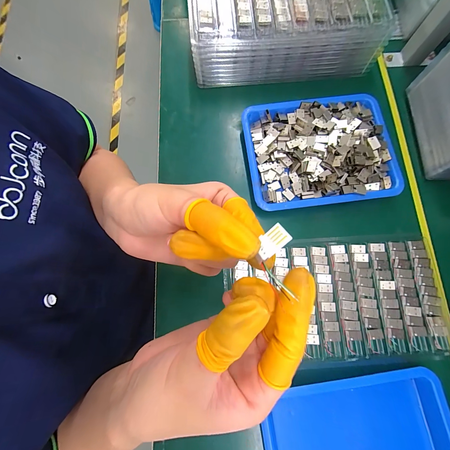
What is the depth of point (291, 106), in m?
0.327
